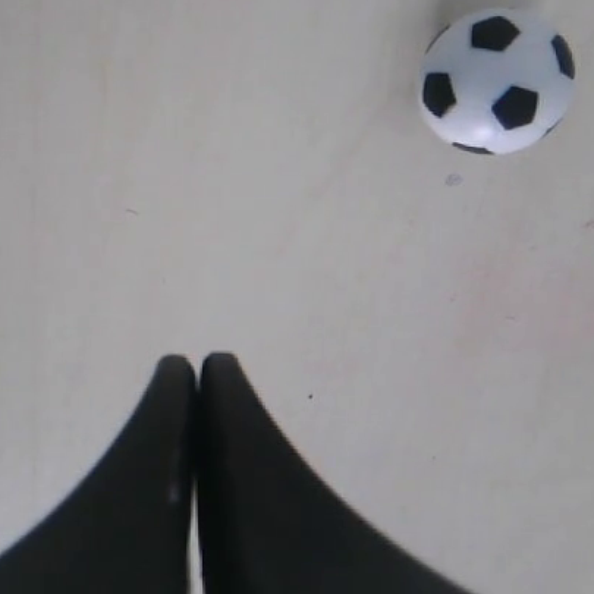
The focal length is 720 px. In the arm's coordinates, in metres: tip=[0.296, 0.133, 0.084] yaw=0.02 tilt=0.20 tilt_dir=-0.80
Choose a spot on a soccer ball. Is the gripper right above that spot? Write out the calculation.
Soccer ball: at (497, 69)
Going straight down, the gripper lands at: (154, 169)
Error right in the picture ≈ 0.075 m
Error up in the picture ≈ 0.038 m
Picture right, in the arm's axes = (cos(yaw), sin(yaw)) = (cos(0.02), sin(0.02)) = (1.000, 0.020)
Picture up, in the arm's axes = (-sin(yaw), cos(yaw)) = (-0.020, 1.000)
Move = error right * picture right + error up * picture up = 0.075 * (1.000, 0.020) + 0.038 * (-0.020, 1.000) = (0.074, 0.040) m
New position = tip + move = (0.296, 0.133) + (0.074, 0.040) = (0.370, 0.173) m
Length of the move = sqrt(0.074^2 + 0.040^2) = 0.084 m
Lined up (within 0.02 m)? 0.084 >= 0.02, so no
